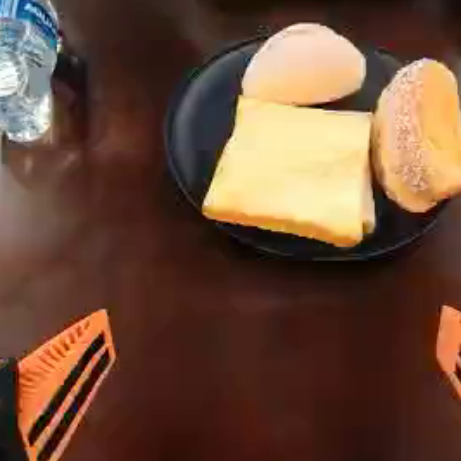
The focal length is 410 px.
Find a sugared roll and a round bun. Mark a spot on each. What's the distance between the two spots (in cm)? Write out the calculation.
Sugared roll: pixel (422, 133), depth ≈ 29.7 cm
Round bun: pixel (304, 66), depth ≈ 34.5 cm
Offset across the image ≈ 10.5 cm
Depth offset = 34.5 - 29.7 = 4.8 cm
Distance = sqrt(offset across the image^2 + depth offset^2) = sqrt(10.5^2 + 4.8^2) = 11.5 cm
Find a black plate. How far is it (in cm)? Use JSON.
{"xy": [192, 125], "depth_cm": 35.7}
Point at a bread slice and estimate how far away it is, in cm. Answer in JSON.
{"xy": [290, 161], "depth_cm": 30.1}
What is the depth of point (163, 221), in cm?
31.5
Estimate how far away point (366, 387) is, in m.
0.262
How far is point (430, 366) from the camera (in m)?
0.271
